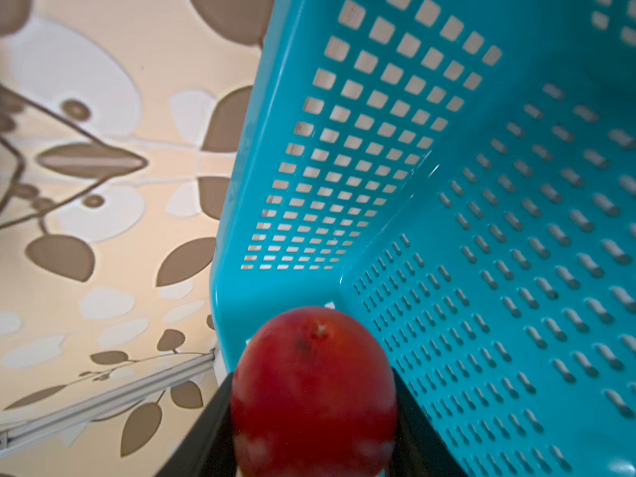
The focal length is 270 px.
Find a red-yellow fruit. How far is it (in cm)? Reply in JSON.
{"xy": [313, 392], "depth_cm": 6.7}
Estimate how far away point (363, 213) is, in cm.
17.7
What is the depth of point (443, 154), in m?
0.149
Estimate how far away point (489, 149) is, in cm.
13.6
